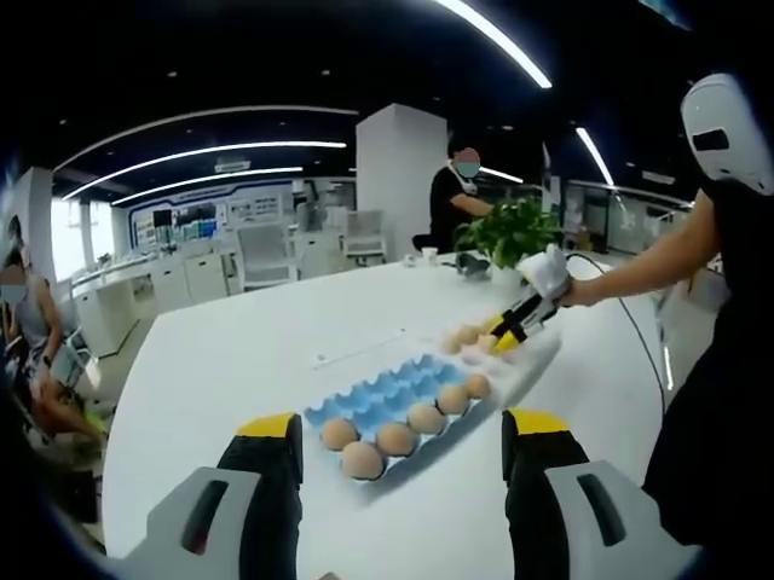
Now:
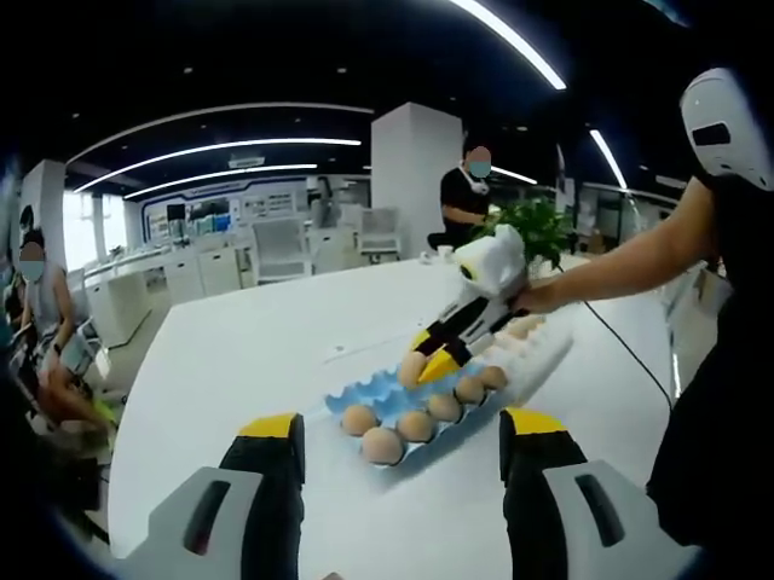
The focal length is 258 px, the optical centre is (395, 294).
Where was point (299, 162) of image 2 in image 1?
[285, 165]
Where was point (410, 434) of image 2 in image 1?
[390, 448]
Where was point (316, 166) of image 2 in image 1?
[301, 169]
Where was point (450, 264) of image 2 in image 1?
[435, 266]
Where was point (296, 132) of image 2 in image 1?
[282, 135]
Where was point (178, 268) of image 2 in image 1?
[165, 276]
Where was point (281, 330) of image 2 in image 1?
[263, 339]
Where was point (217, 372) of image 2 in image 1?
[200, 384]
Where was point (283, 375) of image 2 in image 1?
[265, 386]
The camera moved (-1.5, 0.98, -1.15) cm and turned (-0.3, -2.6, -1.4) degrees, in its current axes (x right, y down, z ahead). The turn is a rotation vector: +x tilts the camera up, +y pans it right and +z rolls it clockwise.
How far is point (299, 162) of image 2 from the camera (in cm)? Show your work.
Match in image 1: (285, 165)
Lens distortion: too large to triangulate
Depth by eye: about 578.7 cm
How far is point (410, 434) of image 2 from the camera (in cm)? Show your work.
Match in image 1: (390, 448)
Lens distortion: too large to triangulate
Depth by eye: about 25.2 cm
